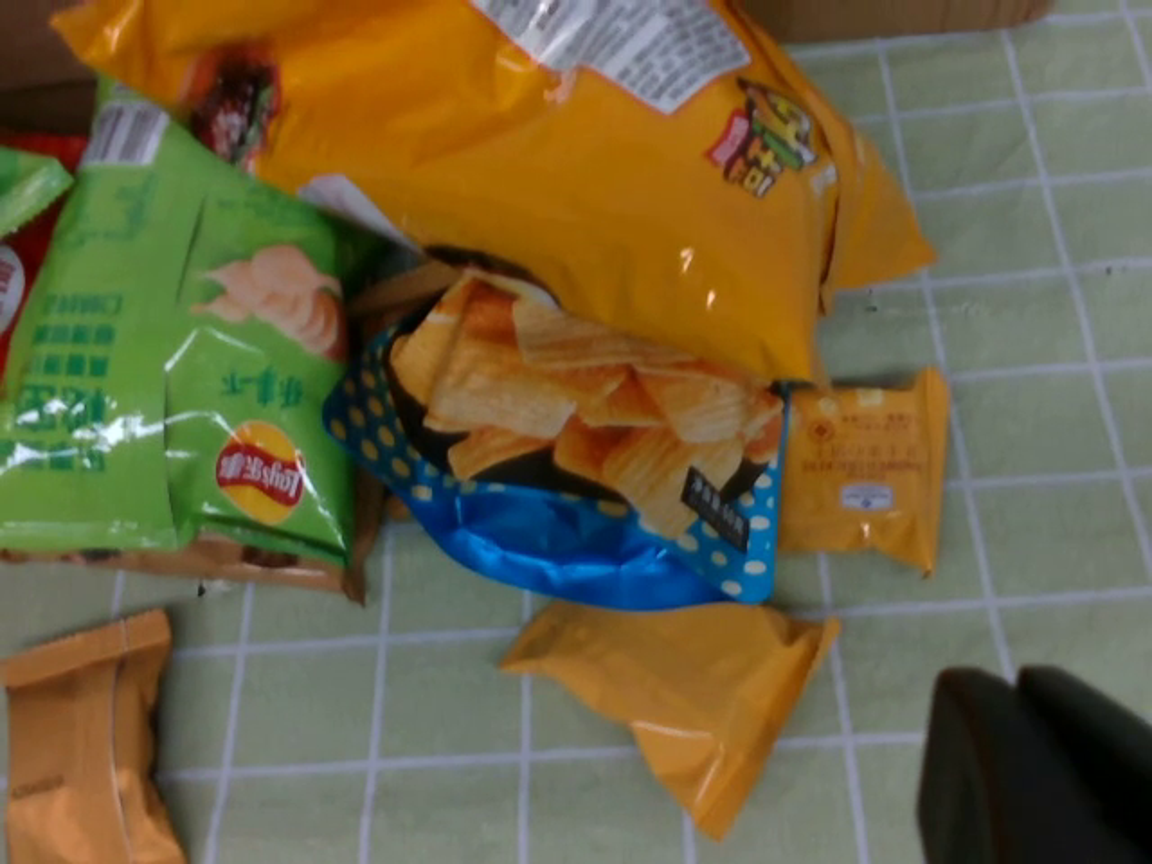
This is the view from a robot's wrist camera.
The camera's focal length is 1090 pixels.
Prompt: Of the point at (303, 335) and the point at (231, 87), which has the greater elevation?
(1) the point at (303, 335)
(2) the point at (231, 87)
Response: 2

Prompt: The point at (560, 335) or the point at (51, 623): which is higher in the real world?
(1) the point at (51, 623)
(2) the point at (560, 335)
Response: 2

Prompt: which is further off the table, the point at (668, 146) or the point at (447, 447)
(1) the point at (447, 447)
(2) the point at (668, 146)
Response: 2

